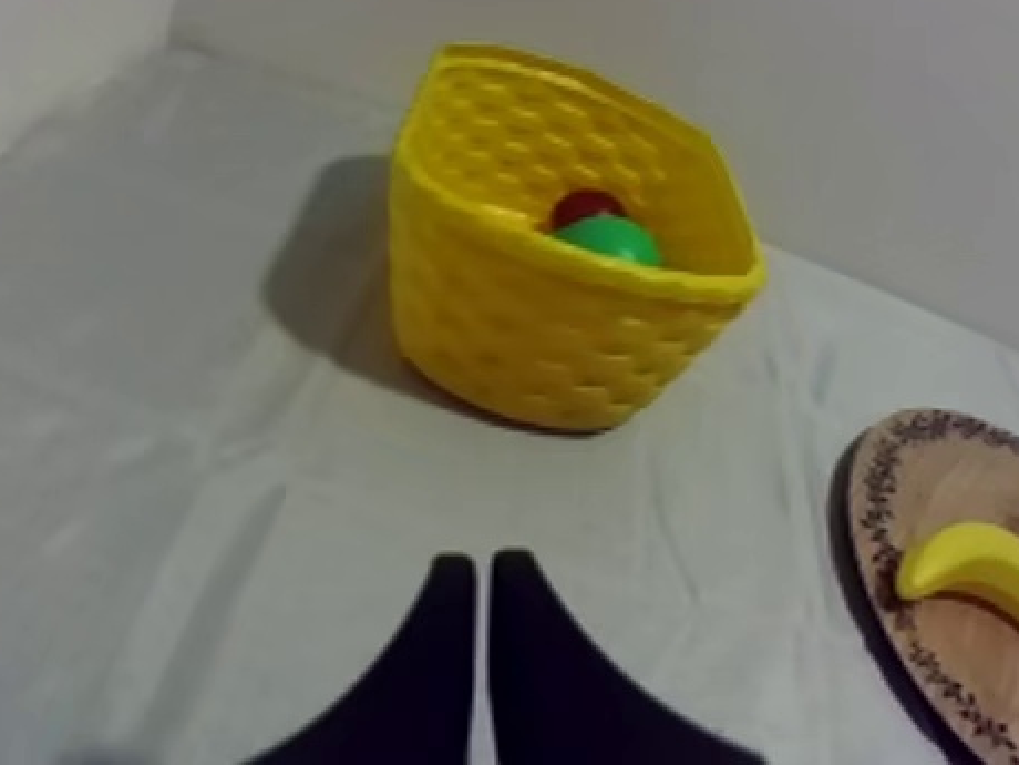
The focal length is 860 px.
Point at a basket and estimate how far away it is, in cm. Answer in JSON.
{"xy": [539, 264], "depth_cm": 33.6}
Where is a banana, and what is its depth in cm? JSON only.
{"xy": [993, 579], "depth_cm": 38.3}
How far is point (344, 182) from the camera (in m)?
0.553
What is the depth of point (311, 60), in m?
0.653
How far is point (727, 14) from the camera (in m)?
0.583
